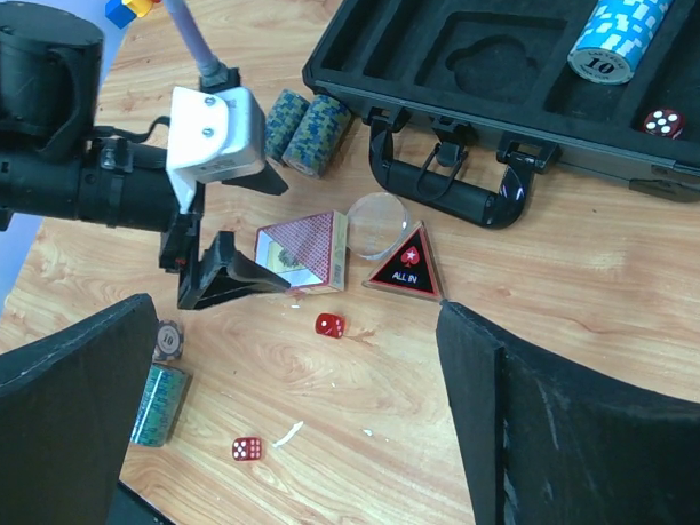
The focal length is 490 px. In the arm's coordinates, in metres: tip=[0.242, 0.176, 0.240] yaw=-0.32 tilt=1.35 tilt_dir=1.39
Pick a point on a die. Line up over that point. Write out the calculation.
Die: pixel (663, 121)
Where the gripper would land: (488, 396)
Gap right in the image ≈ 0.131 m
Gap up in the image ≈ 0.134 m
Image right, in the arm's axes = (cos(yaw), sin(yaw)) = (cos(-0.32), sin(-0.32)) = (0.949, -0.315)
Image up, in the arm's axes = (-sin(yaw), cos(yaw)) = (0.315, 0.949)
Move = gap right × image right + gap up × image up = 0.131 × (0.949, -0.315) + 0.134 × (0.315, 0.949) = (0.167, 0.086) m
Target = tip + move = (0.242, 0.176) + (0.167, 0.086) = (0.409, 0.262) m
Length of the move = √(0.167² + 0.086²) = 0.188 m
Lined up to begin with (within 0.02 m)? 0.188 ≥ 0.02, so no
